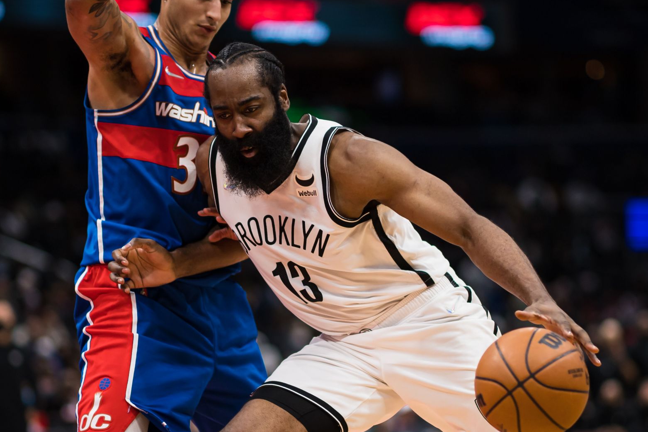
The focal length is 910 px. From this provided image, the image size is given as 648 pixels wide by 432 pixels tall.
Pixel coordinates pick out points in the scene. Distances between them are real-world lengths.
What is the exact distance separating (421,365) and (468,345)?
0.23 m

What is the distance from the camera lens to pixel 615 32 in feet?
80.1

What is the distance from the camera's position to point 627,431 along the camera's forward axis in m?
11.1

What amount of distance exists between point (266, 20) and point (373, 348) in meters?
16.4

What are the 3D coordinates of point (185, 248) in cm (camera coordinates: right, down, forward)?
(-64, 15, 422)

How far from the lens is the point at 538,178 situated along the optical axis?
846 inches

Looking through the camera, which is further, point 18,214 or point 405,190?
point 18,214

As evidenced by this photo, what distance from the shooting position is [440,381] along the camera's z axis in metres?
4.03

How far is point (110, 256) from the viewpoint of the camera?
4.11 metres

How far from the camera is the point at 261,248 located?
416cm

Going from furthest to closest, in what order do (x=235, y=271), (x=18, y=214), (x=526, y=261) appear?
(x=18, y=214), (x=235, y=271), (x=526, y=261)

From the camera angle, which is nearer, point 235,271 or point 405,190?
point 405,190

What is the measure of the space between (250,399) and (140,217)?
3.18ft

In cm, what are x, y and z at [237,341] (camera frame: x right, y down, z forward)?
(-42, 61, 446)

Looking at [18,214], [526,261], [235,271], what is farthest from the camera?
[18,214]

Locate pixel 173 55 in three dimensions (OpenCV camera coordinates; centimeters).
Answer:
(-72, -77, 439)

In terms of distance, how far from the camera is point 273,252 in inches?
163

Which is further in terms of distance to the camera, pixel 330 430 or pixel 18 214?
pixel 18 214

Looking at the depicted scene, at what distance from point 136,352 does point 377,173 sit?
4.28 ft

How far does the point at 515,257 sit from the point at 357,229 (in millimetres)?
737

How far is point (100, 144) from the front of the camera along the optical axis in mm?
4197

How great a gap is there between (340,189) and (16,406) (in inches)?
238

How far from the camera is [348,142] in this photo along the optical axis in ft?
13.1
